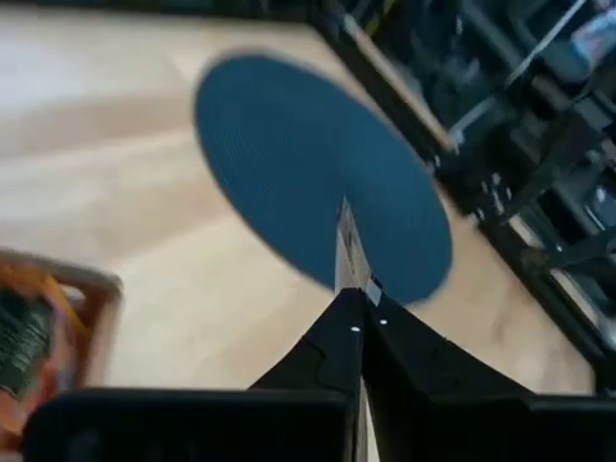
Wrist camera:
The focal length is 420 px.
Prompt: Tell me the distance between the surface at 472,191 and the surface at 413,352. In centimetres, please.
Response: Roughly 64.0 centimetres.

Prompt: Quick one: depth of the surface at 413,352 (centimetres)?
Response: Roughly 6.9 centimetres.

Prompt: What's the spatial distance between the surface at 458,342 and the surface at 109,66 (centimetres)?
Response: Roughly 45.9 centimetres.

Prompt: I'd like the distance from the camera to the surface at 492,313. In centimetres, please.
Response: Roughly 55.2 centimetres.

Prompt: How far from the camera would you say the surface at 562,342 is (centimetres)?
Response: Roughly 63.2 centimetres.

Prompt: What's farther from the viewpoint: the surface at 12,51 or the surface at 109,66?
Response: The surface at 109,66.

